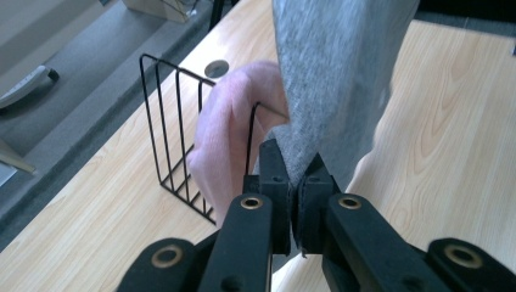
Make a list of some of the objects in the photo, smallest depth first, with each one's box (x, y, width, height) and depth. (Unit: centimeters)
1. pink cloth: [187, 61, 101, 165]; 21.9 cm
2. black wire basket: [140, 54, 75, 170]; 47.2 cm

